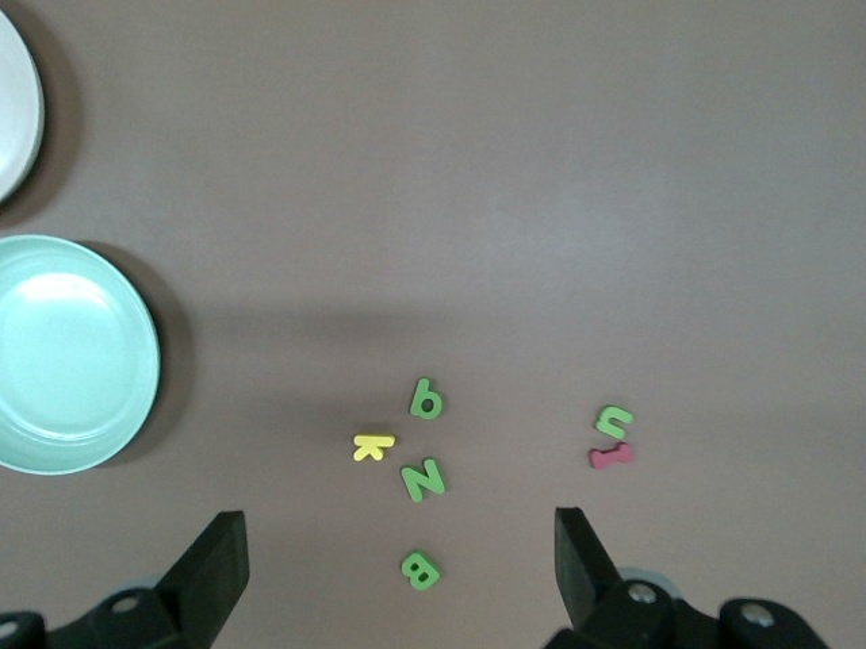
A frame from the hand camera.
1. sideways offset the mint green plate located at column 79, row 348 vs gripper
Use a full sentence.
Lining my fingers up with the mint green plate takes a sideways move of 29.2 centimeters left.
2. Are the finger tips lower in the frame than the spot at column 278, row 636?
No.
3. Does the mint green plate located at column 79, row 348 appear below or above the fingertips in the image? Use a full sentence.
In the image, the mint green plate located at column 79, row 348 is above the fingertips.
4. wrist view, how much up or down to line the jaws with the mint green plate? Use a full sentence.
Measured in the wrist cam image, the mint green plate's vertical distance from the end effector's aim line is 0.9 centimeters up.
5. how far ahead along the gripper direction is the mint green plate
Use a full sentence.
Along the tool axis, the mint green plate sits beyond the tool tip by 28.7 centimeters.
